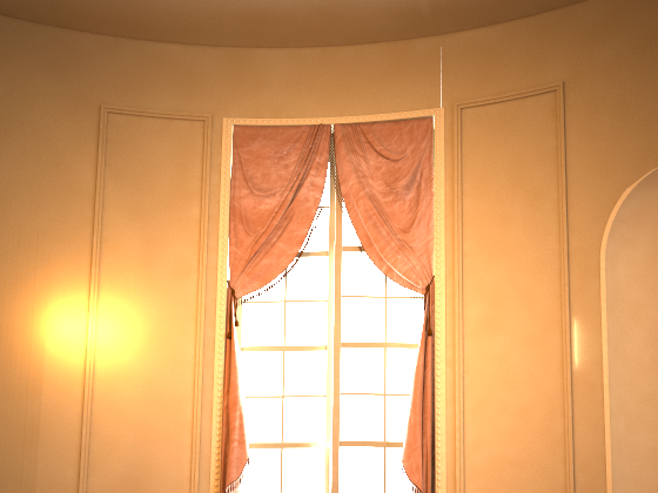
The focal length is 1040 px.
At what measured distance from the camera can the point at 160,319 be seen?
6456 millimetres

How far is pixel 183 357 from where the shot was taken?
6.41m

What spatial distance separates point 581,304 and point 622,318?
0.24 meters

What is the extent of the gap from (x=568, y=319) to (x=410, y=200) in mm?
1298

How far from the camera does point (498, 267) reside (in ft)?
20.4

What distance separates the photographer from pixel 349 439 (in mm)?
6329

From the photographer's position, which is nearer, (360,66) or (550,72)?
(550,72)

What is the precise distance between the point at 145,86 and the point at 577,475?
3636 mm

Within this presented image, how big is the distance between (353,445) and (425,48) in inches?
101

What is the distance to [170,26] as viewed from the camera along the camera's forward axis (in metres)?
6.76

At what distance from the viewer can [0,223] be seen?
633 centimetres

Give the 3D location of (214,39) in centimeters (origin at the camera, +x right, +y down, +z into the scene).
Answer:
(-74, -133, 691)

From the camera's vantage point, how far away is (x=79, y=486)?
6061 millimetres

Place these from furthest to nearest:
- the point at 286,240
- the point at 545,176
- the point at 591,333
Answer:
the point at 286,240 → the point at 545,176 → the point at 591,333

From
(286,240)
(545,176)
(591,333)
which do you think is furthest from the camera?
(286,240)

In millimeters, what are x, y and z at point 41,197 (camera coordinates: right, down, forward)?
(-1753, -291, 6471)

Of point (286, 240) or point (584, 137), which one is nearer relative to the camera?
point (584, 137)

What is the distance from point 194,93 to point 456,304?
7.24ft

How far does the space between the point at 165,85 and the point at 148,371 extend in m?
1.87

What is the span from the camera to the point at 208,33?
22.4 feet

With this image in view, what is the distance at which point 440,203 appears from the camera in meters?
6.47

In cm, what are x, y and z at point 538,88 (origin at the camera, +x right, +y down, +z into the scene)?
(126, -94, 635)

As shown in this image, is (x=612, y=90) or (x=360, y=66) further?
(x=360, y=66)
